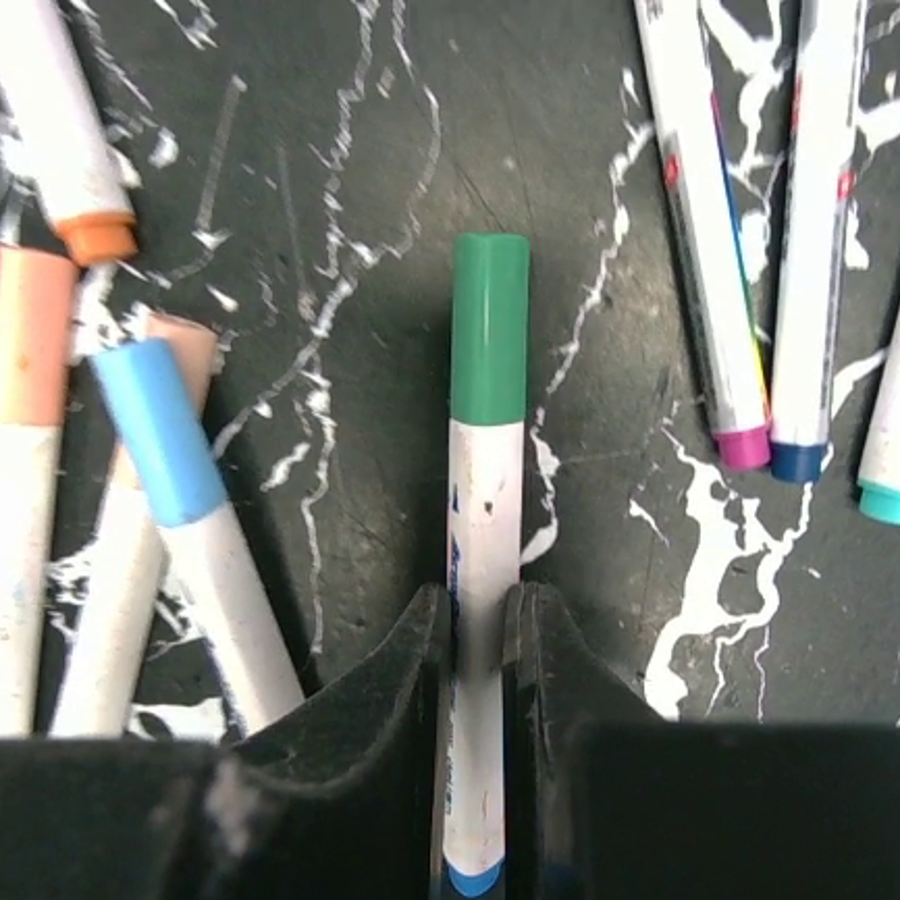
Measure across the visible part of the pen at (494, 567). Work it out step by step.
Actual span ~ 1.2 cm
Edge pixels: (449, 566), (520, 568)
Apparent span = sqrt((520 - 449)**2 + (568 - 566)**2) = 71 px
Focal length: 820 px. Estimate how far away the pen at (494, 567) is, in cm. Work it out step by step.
Distance = focal length * actual span / apparent span = 820 * 1.2 / 71 = 13.9 cm
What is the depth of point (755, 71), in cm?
14.0
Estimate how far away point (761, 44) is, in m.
0.139
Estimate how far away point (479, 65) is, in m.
0.139
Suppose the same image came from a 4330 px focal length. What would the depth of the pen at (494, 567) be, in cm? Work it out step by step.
Distance = focal length * actual span / apparent span = 4330 * 1.2 / 71 = 73.2 cm
